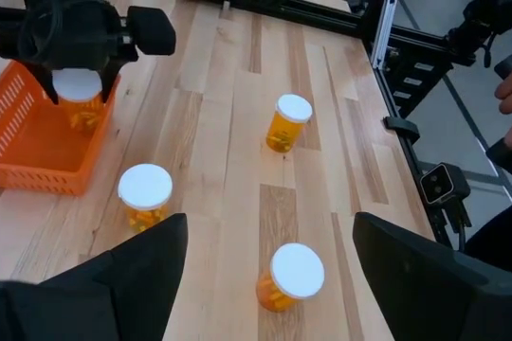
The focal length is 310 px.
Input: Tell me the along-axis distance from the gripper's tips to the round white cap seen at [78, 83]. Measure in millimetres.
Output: 221 mm along the approach axis.
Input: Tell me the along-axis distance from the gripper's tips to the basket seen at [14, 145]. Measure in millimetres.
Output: 223 mm along the approach axis.
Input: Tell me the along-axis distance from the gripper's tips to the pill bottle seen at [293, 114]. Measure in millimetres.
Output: 275 mm along the approach axis.
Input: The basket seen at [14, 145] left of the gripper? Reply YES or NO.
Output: YES.
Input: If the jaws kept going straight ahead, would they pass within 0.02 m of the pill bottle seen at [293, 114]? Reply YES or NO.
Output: NO.
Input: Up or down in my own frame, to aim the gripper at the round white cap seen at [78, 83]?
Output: You'd move up.
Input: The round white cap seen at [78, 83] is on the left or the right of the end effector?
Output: Left, as far as I can tell.
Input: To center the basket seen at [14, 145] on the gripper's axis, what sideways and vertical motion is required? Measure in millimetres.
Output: It's 262 mm left and 29 mm down in the gripper's frame.
